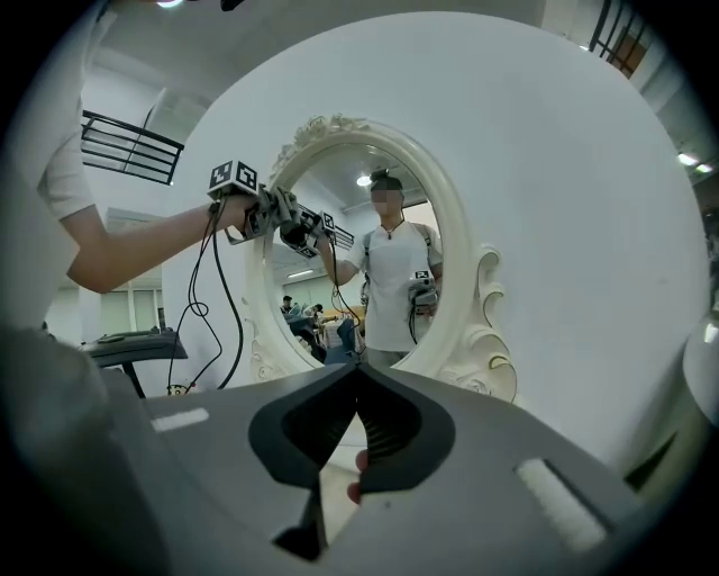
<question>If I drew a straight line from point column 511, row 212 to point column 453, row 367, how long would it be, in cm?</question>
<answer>28.0 cm.</answer>
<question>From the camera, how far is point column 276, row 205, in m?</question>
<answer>0.390 m.</answer>
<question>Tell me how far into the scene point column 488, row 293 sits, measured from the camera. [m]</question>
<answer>0.229 m.</answer>
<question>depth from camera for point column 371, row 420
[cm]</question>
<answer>8.6 cm.</answer>
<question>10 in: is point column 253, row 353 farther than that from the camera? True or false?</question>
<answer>True.</answer>
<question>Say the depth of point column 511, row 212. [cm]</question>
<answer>21.6 cm.</answer>
